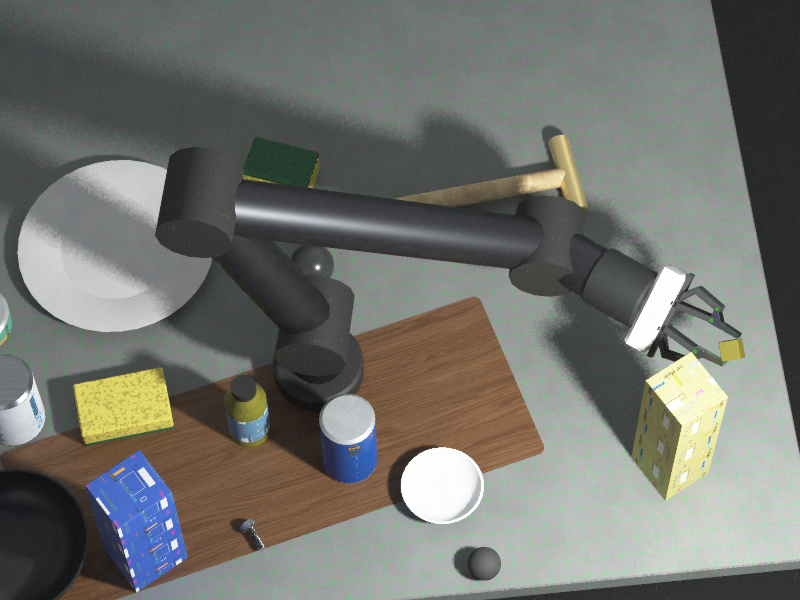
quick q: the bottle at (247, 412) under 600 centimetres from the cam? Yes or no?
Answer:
Yes
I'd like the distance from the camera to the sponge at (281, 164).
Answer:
About 306 centimetres
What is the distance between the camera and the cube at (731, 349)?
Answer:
About 276 centimetres
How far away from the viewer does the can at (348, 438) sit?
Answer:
About 278 centimetres
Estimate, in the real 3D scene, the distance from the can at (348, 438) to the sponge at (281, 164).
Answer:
About 44 centimetres
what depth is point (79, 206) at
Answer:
About 306 centimetres
